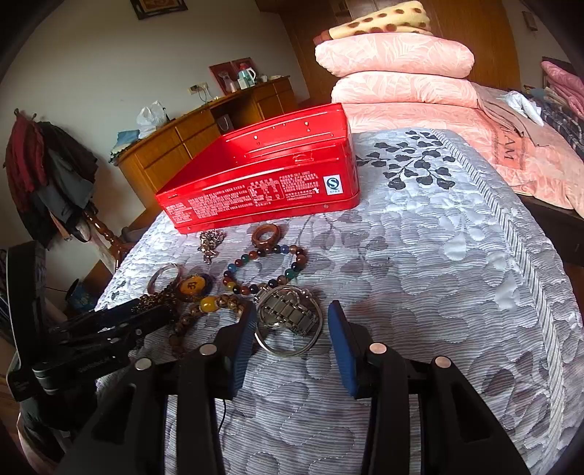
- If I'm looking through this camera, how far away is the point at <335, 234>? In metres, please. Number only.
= 0.199
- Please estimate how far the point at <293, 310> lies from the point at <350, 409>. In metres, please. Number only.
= 0.071
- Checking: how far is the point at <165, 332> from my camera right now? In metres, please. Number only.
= 0.173
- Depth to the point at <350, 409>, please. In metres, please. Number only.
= 0.097
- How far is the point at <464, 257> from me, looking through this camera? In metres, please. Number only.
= 0.135
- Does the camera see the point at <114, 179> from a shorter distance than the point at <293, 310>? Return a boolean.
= false
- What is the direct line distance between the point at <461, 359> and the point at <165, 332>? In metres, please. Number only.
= 0.230
